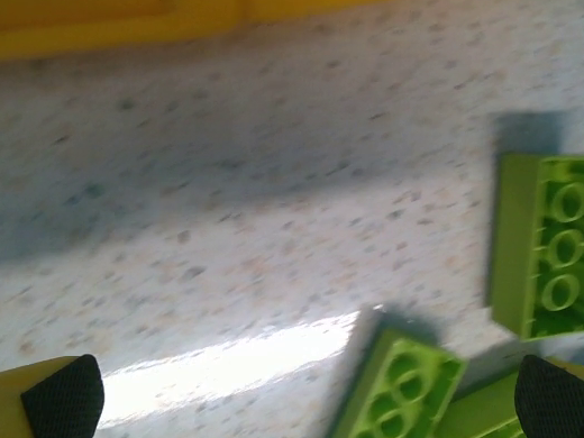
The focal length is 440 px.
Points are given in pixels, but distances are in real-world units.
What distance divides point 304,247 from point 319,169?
27mm

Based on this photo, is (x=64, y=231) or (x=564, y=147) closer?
(x=64, y=231)

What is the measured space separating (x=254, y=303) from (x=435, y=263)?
0.068 m

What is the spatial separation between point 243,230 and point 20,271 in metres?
0.065

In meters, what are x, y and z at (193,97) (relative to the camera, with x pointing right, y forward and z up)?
(-0.029, 0.130, 0.036)

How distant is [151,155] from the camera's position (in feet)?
0.427

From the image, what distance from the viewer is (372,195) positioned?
0.149m

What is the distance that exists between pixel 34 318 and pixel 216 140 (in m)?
0.076

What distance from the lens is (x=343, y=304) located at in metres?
0.154

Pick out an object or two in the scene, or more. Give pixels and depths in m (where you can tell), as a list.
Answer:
- table [225,233]: 0.140 m
- yellow bins [90,20]

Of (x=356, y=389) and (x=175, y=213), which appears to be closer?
(x=175, y=213)

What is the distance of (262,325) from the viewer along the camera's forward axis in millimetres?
149

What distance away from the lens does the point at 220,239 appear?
140mm

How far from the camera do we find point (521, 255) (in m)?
0.148

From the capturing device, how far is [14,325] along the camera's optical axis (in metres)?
0.130

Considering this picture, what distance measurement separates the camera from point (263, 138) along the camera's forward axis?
0.450 ft

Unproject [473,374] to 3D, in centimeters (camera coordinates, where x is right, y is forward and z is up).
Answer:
(7.4, 17.4, -6.3)
